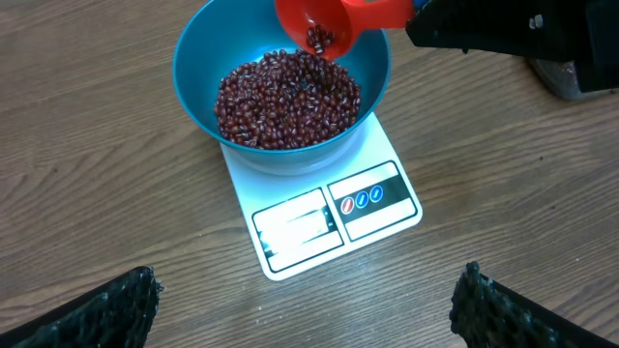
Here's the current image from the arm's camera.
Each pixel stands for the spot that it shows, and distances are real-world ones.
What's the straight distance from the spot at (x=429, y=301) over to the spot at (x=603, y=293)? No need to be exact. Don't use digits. fifteen centimetres
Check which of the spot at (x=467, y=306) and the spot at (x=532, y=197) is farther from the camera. the spot at (x=532, y=197)
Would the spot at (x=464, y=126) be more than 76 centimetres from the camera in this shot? nope
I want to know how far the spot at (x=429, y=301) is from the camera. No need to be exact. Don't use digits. twenty-seven centimetres
